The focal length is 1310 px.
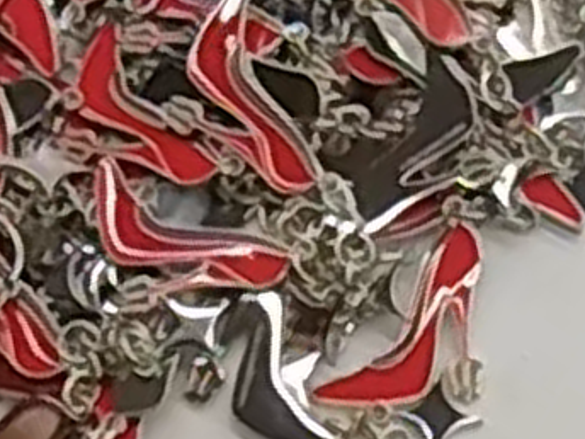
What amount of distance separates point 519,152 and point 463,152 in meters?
0.01

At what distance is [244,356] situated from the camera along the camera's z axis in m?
0.28

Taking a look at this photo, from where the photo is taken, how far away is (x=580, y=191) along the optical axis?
0.28m

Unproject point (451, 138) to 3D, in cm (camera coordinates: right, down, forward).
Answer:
(3.4, -1.7, 27.8)

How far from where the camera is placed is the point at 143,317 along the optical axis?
277mm

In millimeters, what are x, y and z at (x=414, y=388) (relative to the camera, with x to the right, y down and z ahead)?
(25, 35, 269)

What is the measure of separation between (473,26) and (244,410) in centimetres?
9.5

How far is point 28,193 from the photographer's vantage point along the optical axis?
11.40 inches

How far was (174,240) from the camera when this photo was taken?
0.28m

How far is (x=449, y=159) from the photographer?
0.911 ft

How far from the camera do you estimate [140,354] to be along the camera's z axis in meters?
0.28

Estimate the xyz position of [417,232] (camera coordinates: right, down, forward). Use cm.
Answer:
(2.6, 0.3, 27.6)

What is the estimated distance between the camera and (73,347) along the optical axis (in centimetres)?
27.8

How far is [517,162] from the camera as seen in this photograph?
277mm
